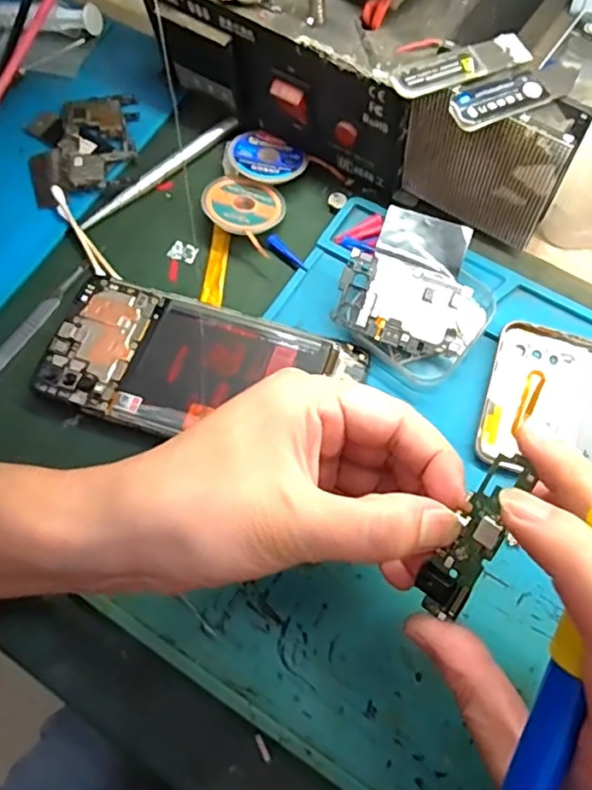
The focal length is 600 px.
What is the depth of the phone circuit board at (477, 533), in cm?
20.6
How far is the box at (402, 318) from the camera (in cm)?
30.9
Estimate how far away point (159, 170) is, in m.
0.354
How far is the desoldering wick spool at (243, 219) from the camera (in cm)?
33.9
